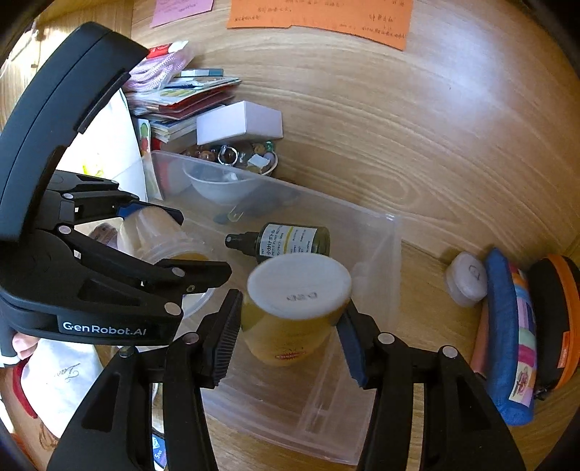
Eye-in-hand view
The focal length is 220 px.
What's the camera depth reading for pixel <329, 236>? -> 175 millimetres
What's the camera depth reading for pixel <174, 256>? -> 112 millimetres
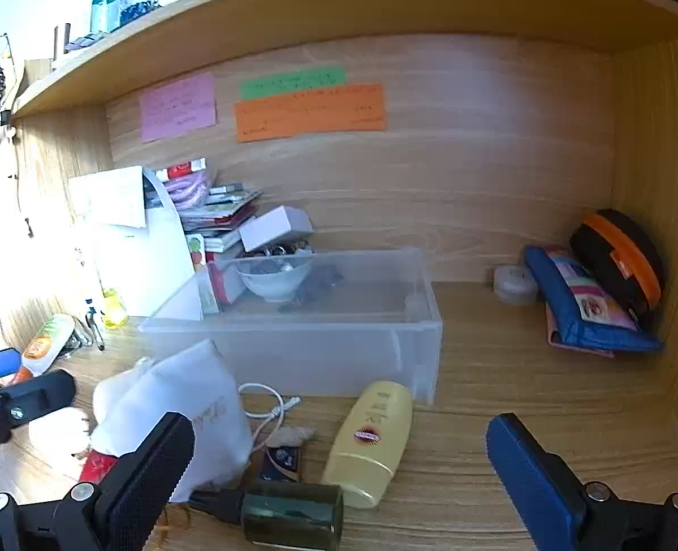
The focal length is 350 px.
What's the camera depth reading for pixel <546, 406>? -> 246 millimetres
What's the camera depth reading for pixel <94, 87>? -> 347 millimetres
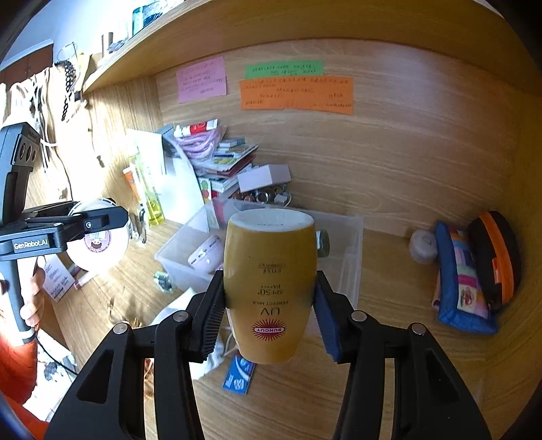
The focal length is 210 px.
What's the camera depth reading for pixel <109, 346>? -> 50 millimetres
What's the camera depth reading for pixel <405, 234>? -> 345 millimetres
